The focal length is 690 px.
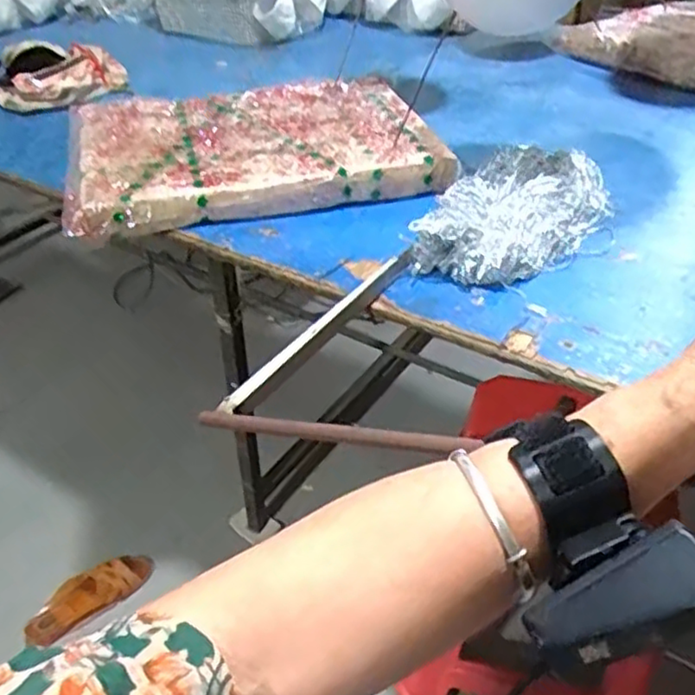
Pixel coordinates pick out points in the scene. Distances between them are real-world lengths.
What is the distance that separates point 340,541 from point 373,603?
26mm

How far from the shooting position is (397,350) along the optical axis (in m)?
1.708

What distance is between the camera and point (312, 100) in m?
1.115

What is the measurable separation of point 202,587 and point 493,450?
12.7cm

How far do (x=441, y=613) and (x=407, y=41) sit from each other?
162.6 centimetres

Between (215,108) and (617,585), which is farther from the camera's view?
(215,108)

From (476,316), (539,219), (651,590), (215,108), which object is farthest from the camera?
(215,108)

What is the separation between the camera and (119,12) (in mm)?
1775

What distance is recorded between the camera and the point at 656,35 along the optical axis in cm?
136.7

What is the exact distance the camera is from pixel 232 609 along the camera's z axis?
0.249m

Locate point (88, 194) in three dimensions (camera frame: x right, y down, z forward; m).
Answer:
(-0.324, -0.192, 0.864)

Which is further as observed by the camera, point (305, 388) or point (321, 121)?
point (305, 388)

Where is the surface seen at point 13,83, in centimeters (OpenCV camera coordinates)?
(-58.5, -46.3, 121.1)

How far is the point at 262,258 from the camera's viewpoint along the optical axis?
2.907 feet

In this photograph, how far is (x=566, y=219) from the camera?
2.936 ft

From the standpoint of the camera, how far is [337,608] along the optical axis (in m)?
0.248

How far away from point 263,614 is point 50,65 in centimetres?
130.3

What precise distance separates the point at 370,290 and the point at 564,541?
52.7 cm

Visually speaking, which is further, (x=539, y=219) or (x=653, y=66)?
(x=653, y=66)

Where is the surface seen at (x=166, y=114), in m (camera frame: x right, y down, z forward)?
(-0.281, -0.361, 1.073)

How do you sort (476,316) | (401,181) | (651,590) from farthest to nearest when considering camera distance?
1. (401,181)
2. (476,316)
3. (651,590)

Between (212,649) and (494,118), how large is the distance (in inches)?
45.08

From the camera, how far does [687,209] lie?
961mm
